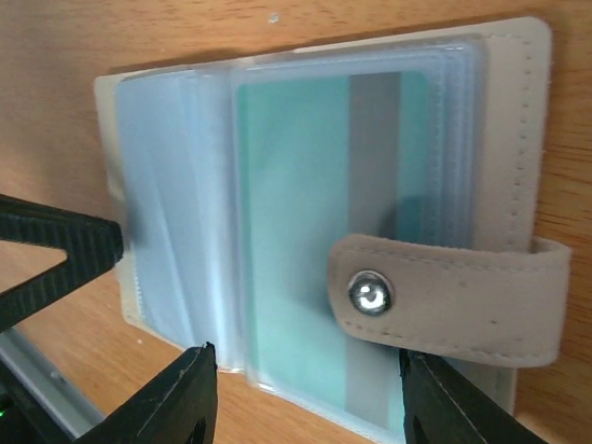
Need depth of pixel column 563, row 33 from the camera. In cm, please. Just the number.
7.5

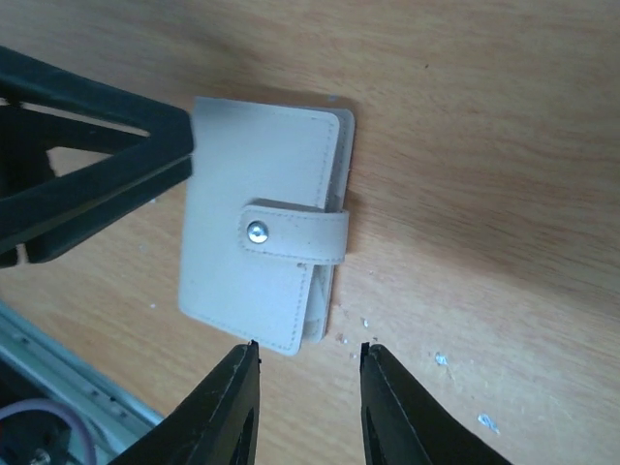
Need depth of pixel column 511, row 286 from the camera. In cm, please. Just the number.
14.2

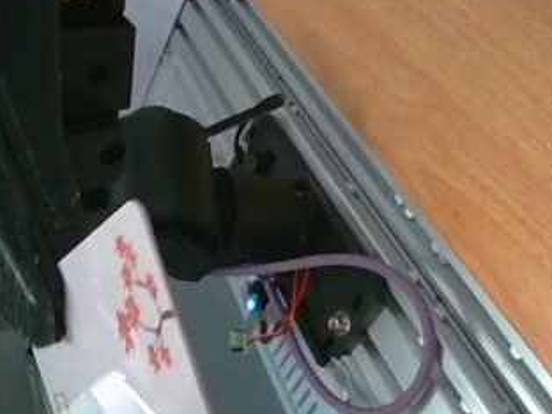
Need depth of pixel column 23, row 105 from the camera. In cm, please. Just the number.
13.8

